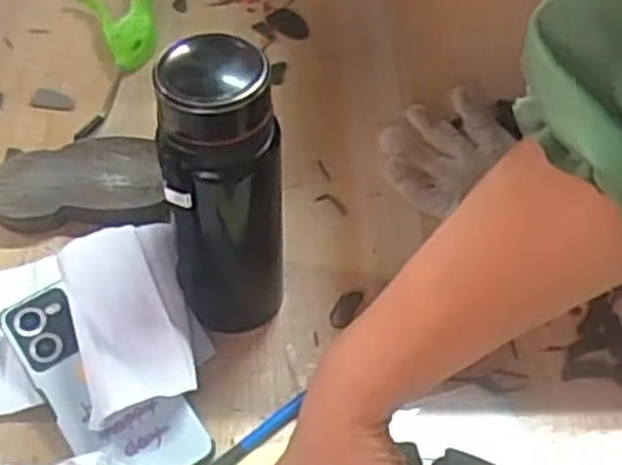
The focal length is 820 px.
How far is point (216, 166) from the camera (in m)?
0.491
